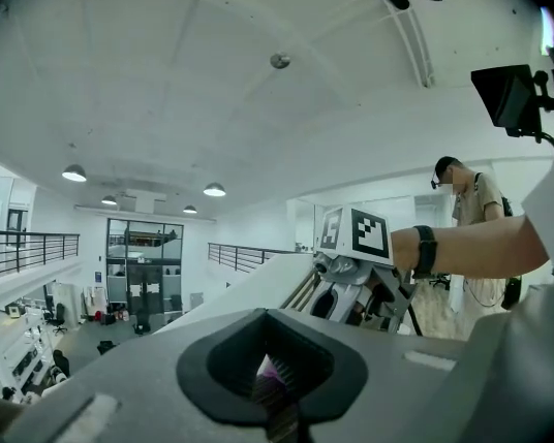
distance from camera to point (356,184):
235 cm.
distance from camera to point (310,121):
293 cm.
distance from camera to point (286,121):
298 cm.
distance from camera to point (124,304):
445 cm.
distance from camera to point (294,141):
330 cm.
